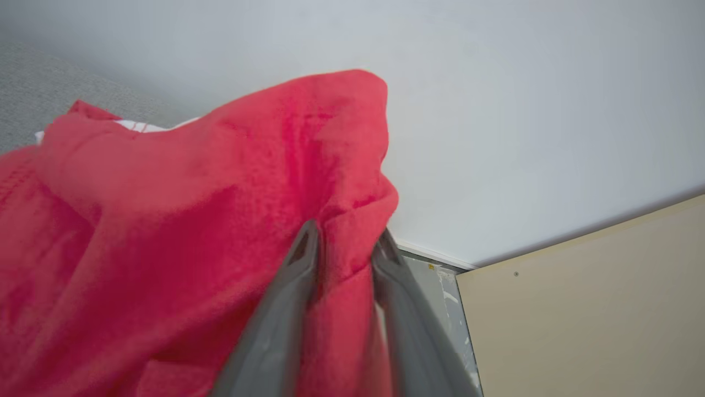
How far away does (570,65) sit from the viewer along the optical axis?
332mm

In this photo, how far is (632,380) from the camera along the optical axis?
0.493 metres

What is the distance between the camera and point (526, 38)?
307mm

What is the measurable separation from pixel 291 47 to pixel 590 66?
14.95 inches

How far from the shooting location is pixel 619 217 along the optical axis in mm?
639

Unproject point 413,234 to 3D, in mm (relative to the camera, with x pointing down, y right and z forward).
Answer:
(37, 153, 665)

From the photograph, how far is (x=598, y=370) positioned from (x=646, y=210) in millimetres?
392

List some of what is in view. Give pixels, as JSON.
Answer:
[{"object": "garment", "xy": [193, 220]}]

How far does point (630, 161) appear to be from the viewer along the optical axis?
476mm

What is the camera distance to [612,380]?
0.518m

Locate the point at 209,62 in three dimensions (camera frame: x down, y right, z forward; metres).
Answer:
(-0.185, -0.169, 0.315)

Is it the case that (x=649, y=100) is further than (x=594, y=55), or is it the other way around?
(x=649, y=100)

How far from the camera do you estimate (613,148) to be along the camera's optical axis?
0.450 metres

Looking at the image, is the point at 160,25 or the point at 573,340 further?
the point at 573,340

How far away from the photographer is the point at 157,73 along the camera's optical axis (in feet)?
1.052

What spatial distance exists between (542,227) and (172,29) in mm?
801

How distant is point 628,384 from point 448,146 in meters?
0.595

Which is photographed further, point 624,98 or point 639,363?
point 639,363
